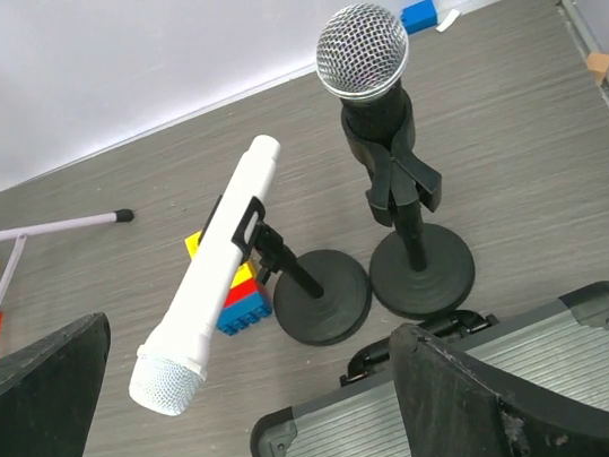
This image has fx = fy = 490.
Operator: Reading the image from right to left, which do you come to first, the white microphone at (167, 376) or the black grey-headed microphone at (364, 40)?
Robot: the black grey-headed microphone
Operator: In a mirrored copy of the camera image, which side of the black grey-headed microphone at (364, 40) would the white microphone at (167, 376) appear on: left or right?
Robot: right
